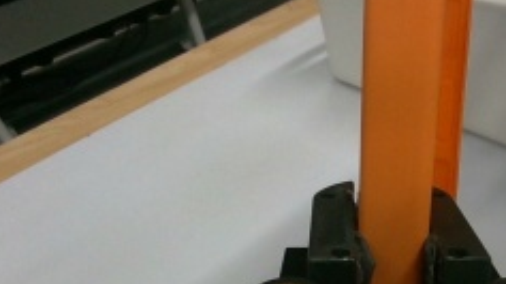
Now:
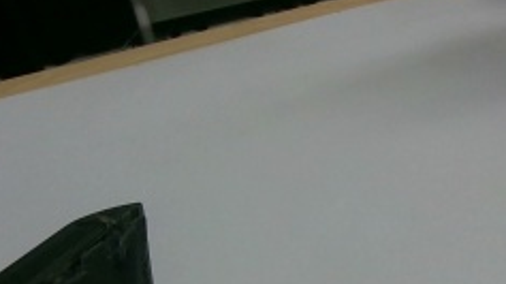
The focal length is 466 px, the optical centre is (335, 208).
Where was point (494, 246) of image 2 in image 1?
out of view
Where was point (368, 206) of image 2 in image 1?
out of view
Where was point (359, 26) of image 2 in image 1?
[109, 161]
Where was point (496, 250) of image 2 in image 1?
out of view
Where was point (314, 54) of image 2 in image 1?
[41, 230]
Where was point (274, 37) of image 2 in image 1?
out of view
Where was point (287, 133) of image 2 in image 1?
out of view
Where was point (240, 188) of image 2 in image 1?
out of view
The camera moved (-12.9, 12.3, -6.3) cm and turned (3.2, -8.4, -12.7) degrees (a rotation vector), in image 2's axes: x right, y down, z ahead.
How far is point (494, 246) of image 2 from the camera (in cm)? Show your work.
Match in image 1: out of view, so can't triangulate
Depth by eye ≈ 21.2 cm
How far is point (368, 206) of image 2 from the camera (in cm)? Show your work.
Match in image 1: out of view, so can't triangulate
Depth by eye ≈ 23.8 cm
